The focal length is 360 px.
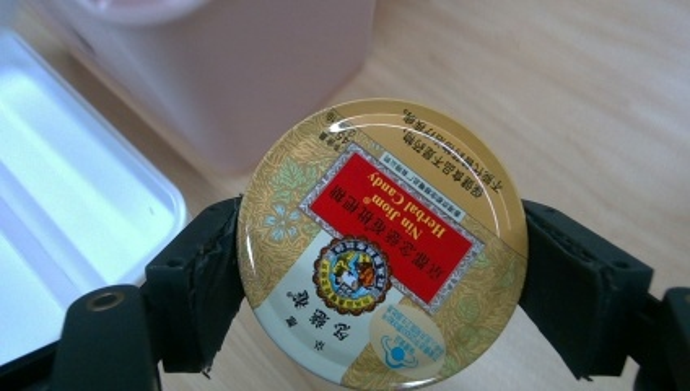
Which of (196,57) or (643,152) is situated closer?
(196,57)

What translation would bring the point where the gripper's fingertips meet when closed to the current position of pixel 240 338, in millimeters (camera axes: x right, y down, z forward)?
(-67, 74, 86)

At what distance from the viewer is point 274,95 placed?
0.676 ft

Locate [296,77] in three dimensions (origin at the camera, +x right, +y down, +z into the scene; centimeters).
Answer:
(-2.8, -7.0, 21.1)

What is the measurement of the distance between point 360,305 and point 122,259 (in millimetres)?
196

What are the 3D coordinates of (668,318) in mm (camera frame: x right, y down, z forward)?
(53, 20, 57)

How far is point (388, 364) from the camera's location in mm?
74

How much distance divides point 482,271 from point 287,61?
160 mm

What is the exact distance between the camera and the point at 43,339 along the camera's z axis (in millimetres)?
196

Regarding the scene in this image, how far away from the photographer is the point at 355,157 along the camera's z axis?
80mm

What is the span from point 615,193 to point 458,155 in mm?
220

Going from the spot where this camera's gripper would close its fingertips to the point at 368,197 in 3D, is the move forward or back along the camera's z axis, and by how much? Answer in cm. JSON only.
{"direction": "back", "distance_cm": 3.4}

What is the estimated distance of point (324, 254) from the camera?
7.7 cm

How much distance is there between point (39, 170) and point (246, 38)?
0.185m

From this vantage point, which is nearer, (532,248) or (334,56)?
(532,248)

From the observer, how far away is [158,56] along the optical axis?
0.142 metres

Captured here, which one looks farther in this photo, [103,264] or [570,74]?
[570,74]

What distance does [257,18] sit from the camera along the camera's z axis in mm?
155

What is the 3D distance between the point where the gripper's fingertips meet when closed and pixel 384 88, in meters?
0.176

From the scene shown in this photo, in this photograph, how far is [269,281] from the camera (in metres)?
0.076

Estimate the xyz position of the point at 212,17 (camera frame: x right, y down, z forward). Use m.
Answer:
(-0.052, -0.070, 0.138)

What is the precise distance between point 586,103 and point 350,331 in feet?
0.910

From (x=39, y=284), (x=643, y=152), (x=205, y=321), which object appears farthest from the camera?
(x=643, y=152)

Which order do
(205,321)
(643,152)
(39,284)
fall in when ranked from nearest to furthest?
1. (205,321)
2. (39,284)
3. (643,152)

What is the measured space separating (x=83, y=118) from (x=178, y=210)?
10.6cm

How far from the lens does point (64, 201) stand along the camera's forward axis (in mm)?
227

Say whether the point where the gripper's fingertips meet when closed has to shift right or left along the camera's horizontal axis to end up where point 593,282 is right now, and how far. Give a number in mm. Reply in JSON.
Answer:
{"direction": "right", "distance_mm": 37}
